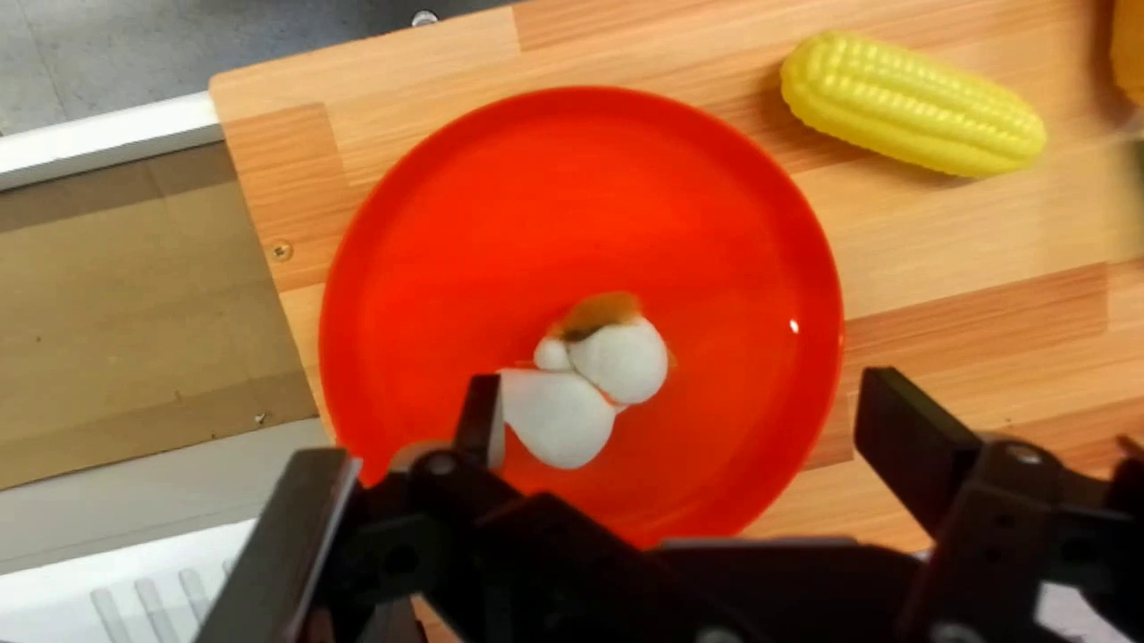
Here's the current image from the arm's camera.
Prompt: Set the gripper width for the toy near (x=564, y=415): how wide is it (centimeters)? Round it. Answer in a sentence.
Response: The true width of the toy near (x=564, y=415) is 4 centimeters.

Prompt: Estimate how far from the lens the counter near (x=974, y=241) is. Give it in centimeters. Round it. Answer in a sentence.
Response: The distance between the lens and the counter near (x=974, y=241) is 26 centimeters.

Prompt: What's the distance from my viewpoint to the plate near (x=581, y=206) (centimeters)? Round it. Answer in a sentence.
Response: The distance from the camera to the plate near (x=581, y=206) is 25 centimeters.

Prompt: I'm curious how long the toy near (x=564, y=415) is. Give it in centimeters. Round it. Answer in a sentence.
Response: In real life, the toy near (x=564, y=415) is about 7 centimeters long.

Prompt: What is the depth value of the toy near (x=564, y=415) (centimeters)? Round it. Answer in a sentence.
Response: In this image, the depth of the toy near (x=564, y=415) is roughly 24 centimeters.

